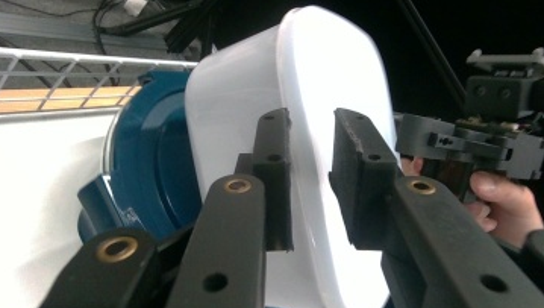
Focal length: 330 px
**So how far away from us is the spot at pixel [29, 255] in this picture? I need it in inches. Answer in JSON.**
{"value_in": 12.7}

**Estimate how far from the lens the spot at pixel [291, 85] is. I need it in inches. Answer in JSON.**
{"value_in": 4.5}

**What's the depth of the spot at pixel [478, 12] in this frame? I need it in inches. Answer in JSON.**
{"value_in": 40.3}

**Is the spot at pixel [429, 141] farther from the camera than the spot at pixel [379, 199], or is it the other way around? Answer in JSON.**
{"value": "spot at pixel [429, 141]"}

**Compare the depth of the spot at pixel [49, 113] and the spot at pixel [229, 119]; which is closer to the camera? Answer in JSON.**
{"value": "spot at pixel [229, 119]"}

